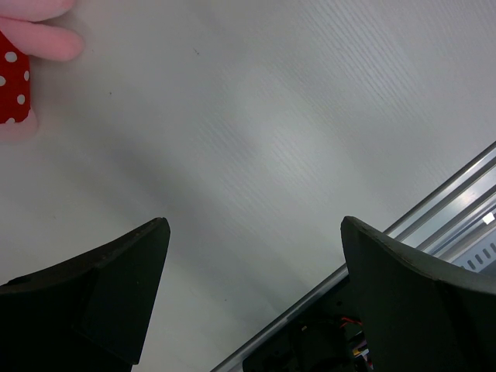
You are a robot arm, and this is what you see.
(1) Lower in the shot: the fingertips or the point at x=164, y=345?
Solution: the point at x=164, y=345
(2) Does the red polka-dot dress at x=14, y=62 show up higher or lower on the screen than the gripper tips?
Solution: higher
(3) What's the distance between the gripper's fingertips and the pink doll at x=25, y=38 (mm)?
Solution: 216
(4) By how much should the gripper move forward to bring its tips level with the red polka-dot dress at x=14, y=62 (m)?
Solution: 0.125
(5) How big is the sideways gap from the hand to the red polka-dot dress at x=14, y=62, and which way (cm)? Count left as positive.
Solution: +17.4
